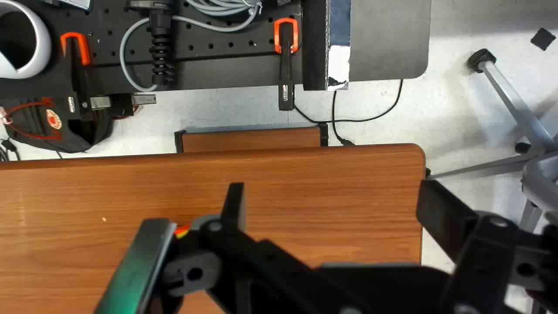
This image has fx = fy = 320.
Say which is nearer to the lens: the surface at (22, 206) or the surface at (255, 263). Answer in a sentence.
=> It's the surface at (255, 263).
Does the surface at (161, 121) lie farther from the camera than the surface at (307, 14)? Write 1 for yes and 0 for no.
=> 1
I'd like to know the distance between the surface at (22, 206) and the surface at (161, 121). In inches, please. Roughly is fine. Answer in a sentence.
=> The distance is about 31 in.
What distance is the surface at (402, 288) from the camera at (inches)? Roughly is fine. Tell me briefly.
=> Roughly 3 in from the viewpoint.
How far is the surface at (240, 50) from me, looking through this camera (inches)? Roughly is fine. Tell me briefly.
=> Somewhere near 15 in.
